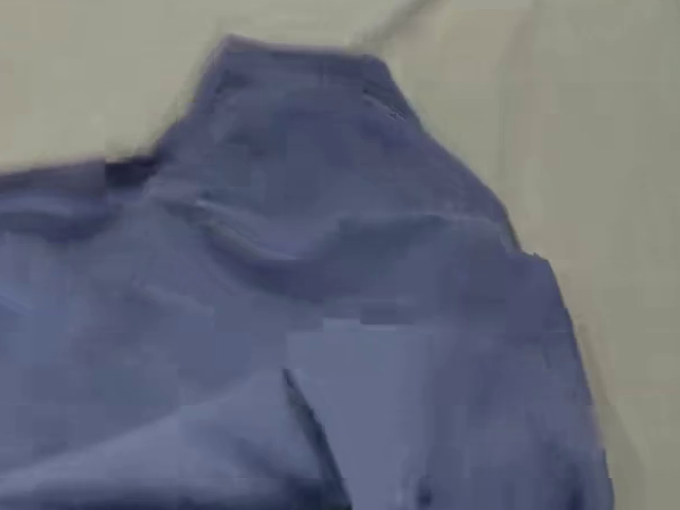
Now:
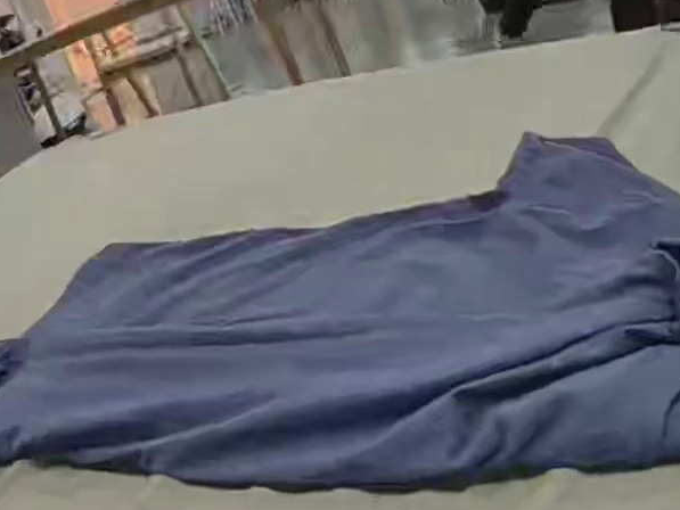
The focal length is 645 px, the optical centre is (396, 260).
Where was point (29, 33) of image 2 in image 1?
out of view
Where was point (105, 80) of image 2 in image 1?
out of view
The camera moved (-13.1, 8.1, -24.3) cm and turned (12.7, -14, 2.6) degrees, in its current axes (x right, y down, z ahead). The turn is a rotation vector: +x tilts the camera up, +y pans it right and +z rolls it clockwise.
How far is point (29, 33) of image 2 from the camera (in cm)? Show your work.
Same point in image 1: out of view, so can't triangulate
Depth by eye ≈ 373.1 cm
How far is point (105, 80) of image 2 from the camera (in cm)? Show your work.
Same point in image 1: out of view, so can't triangulate
Depth by eye ≈ 325.1 cm
